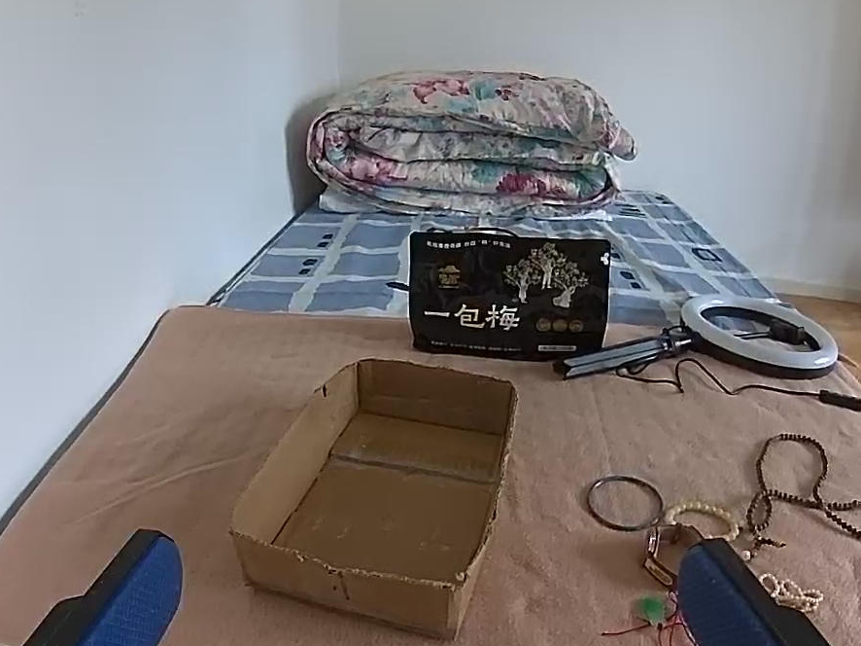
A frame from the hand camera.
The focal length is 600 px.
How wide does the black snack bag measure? ~0.149 m.
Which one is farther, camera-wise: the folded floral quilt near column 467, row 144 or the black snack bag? The folded floral quilt.
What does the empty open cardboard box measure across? ~0.189 m.
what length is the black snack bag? ~0.239 m.
